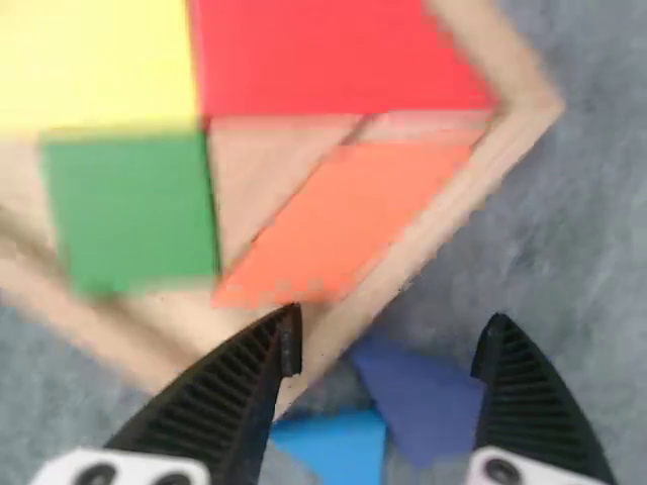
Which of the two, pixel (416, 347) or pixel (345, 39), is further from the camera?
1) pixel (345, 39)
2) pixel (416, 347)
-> 2
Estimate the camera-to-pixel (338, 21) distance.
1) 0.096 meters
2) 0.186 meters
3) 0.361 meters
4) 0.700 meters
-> 1
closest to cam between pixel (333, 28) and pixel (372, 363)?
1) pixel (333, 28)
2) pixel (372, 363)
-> 1
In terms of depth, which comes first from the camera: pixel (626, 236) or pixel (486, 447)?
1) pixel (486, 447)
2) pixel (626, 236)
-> 1
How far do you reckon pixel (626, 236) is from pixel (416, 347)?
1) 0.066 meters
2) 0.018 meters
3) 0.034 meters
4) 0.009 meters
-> 1
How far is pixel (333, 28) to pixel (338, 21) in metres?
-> 0.002 meters.
